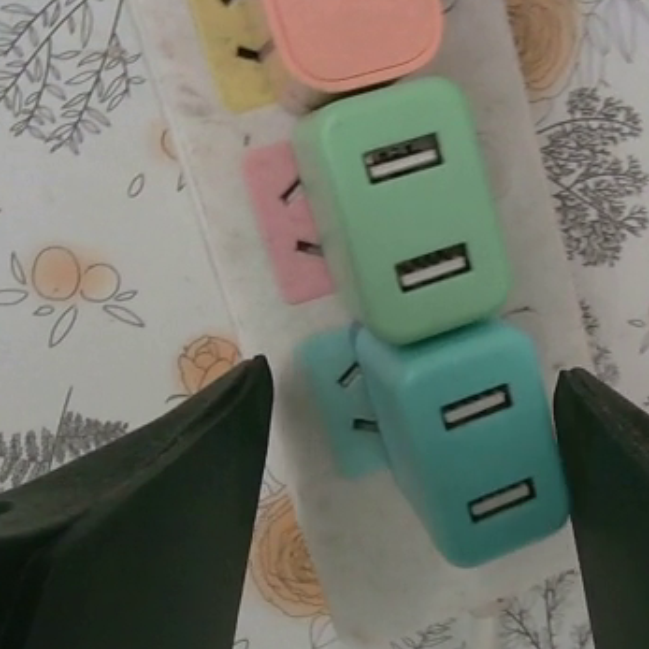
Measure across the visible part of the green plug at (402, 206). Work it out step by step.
Actual span ≈ 3.9 cm
Opposite edges: (368, 91), (440, 331)
Span in the image = √((440 - 368)² + (331 - 91)²) = 251 px
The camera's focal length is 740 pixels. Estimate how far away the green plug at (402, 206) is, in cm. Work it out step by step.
Depth = focal length × actual span / span in the image = 740 × 3.9 / 251 = 11.5 cm
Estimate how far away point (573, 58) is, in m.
0.199
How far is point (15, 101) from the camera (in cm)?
17.0
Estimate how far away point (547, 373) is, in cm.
18.0
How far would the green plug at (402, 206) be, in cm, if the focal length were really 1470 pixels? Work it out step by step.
Depth = focal length × actual span / span in the image = 1470 × 3.9 / 251 = 22.8 cm
